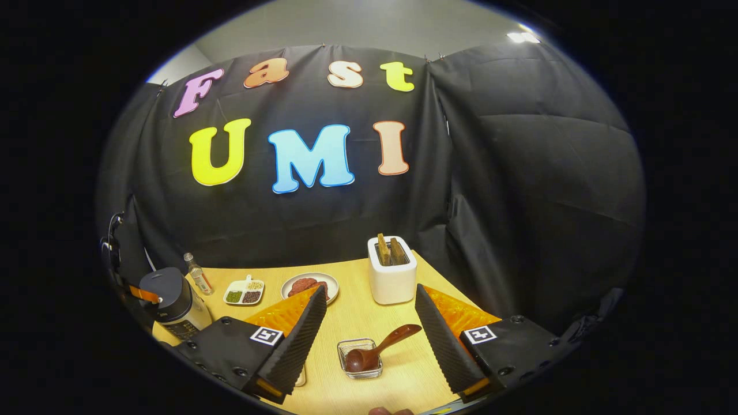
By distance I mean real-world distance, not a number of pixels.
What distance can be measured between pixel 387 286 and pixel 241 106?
3.319 ft

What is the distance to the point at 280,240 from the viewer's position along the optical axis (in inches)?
30.05

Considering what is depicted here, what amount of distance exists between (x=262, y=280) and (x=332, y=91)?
102.1 centimetres

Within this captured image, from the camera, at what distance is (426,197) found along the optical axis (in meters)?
0.963

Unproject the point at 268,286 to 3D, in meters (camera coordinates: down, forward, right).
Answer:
(0.317, 0.577, -0.375)

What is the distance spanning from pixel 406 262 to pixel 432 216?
0.564 m

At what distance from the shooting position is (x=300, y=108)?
680 mm

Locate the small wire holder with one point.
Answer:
[371,375]

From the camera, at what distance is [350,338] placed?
1.180ft

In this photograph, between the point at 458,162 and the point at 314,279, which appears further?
the point at 458,162

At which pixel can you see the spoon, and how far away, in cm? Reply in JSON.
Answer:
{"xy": [377, 350], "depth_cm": 22.2}

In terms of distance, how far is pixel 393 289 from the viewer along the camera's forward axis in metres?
0.459

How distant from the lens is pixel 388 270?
0.445m

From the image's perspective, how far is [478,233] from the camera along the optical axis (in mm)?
818

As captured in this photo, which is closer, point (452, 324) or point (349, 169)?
point (452, 324)

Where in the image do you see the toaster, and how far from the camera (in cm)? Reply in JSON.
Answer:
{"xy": [392, 278], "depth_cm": 44.7}

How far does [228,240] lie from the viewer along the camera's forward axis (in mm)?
674

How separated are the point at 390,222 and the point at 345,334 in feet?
2.154

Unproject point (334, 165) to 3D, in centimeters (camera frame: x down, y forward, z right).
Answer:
(-23.8, 79.2, -15.0)

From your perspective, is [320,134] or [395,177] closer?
[320,134]
